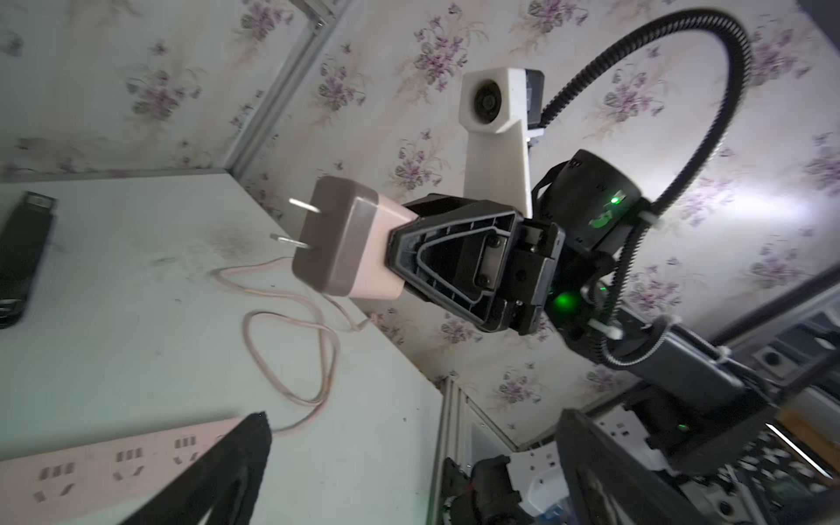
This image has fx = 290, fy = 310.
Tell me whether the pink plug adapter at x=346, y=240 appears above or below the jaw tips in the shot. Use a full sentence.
The pink plug adapter at x=346, y=240 appears above the jaw tips in the shot.

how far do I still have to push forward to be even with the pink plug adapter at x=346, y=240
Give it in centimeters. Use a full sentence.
In the gripper's forward direction, the gap from the tips to the pink plug adapter at x=346, y=240 measures 4.0 centimeters.

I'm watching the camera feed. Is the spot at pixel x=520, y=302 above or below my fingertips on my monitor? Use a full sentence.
In the camera image, the spot at pixel x=520, y=302 is above the fingertips.

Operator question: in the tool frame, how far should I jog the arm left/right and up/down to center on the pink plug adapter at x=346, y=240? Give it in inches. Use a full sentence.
The in-plane displacement from the gripper axis to the pink plug adapter at x=346, y=240 amounts to 1.0 inches left and 1.7 inches up.

